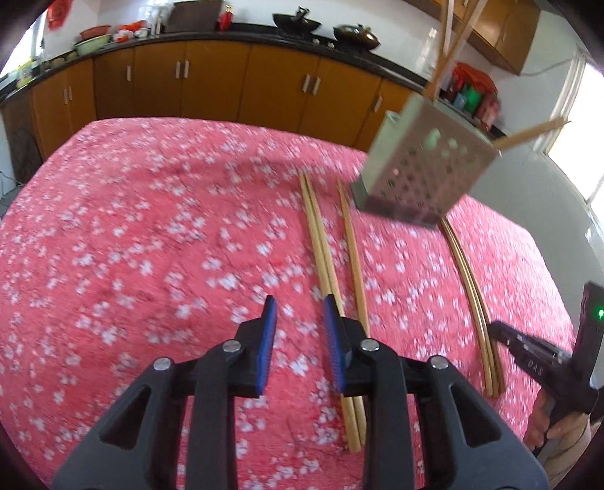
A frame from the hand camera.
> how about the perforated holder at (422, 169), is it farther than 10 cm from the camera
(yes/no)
Yes
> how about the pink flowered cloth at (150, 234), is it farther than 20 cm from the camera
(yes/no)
No
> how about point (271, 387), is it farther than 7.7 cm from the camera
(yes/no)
Yes
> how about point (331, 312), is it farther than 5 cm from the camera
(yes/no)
Yes
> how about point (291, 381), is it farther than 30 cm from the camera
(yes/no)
No
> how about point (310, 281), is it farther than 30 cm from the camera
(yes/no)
No
